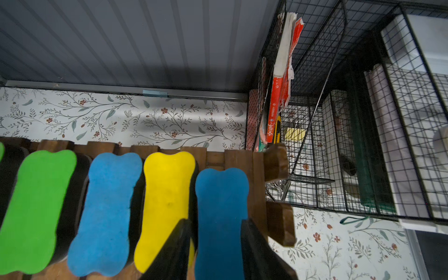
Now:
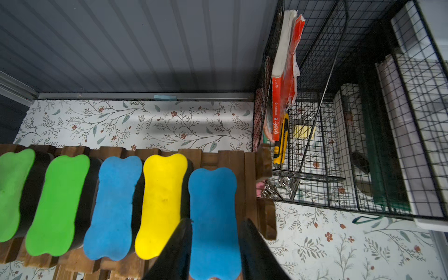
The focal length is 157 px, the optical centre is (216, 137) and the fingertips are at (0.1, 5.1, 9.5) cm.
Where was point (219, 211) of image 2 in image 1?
[230, 215]
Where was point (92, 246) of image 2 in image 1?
[78, 260]
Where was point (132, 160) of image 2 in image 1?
[129, 158]
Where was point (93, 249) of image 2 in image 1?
[80, 263]
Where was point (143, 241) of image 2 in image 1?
[144, 252]
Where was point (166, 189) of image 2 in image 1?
[171, 191]
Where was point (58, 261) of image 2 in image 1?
[32, 278]
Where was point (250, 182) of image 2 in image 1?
[259, 184]
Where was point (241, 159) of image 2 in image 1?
[249, 159]
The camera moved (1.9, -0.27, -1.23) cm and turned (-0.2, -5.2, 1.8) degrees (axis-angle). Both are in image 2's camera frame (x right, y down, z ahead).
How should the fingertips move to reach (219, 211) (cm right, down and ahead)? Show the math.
Match in image 1: (230, 215)
Lens distortion: small
Corrected for the turn = (230, 215) rotated by (0.2, 5.2, -1.8) degrees = (247, 215)
Shift in x = 247 - 219 = 28 px
Pixels from centre = 247 - 216 = 31 px
Depth = (focal length · move right - pixels from centre · move ahead) / shift = (157 · 1.9 - 31 · (-1.23)) / 28 = (298.3 - (-38.13)) / 28 = 336.43 / 28 = 12.0 cm
Right of the camera ≈ 0.2 cm
Down from the camera ≈ 5.3 cm
Offset = (right, down, depth) - fingertips = (0.2, 5.3, 12.0) - (0.1, 5.1, 9.5) = (0.1, 0.2, 2.5) cm
Is that point where the fingertips would close? no
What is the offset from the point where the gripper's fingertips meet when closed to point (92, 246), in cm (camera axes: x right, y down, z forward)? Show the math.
Match in image 1: (78, 260)
Lens distortion: small
Corrected for the turn = (78, 260) rotated by (0.2, 5.2, -1.8) degrees = (105, 254)
Shift in x = 105 - 92 = 13 px
Pixels from centre = 105 - 216 = -111 px
Depth = (focal length · move right - pixels from centre · move ahead) / shift = (157 · 1.9 - (-111) · (-1.23)) / 13 = (298.3 - 136.53) / 13 = 161.77 / 13 = 12.4 cm
Right of the camera ≈ -9.8 cm
Down from the camera ≈ 8.1 cm
Offset = (right, down, depth) - fingertips = (-9.8, 8.1, 12.4) - (0.1, 5.1, 9.5) = (-9.9, 3.0, 2.9) cm
Is that point where the fingertips would close? no
